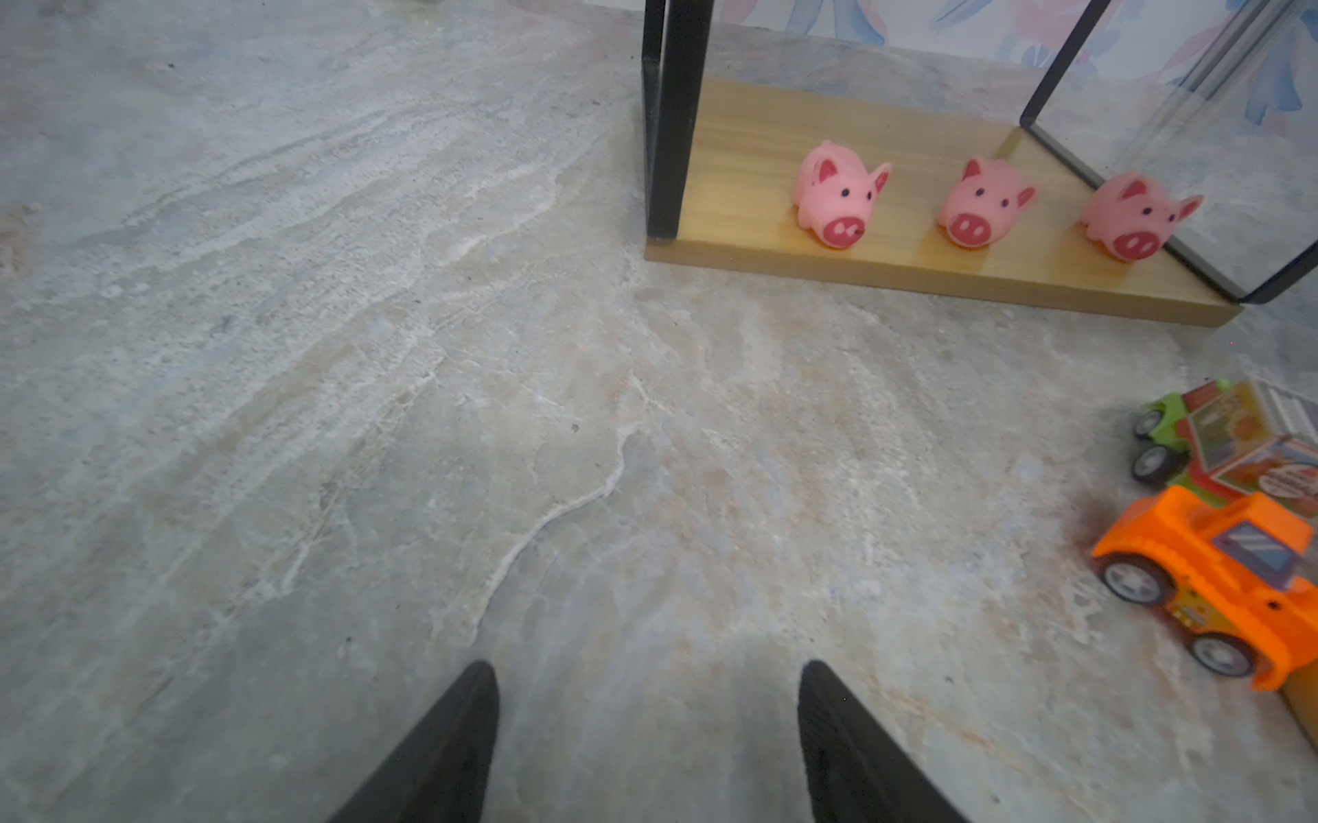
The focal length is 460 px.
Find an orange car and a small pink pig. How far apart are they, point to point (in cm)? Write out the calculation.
Orange car: at (1183, 575), depth ≈ 12.1 cm
Small pink pig: at (835, 193), depth ≈ 19.2 cm
Offset in the image plane ≈ 14.1 cm
Depth offset = 19.2 - 12.1 = 7.1 cm
Straight-line distance = √(offset in the image plane² + depth offset²) = √(14.1² + 7.1²) = 15.8 cm
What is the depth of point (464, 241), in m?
0.195
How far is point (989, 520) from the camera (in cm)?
14.4
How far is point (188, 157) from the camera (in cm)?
20.8
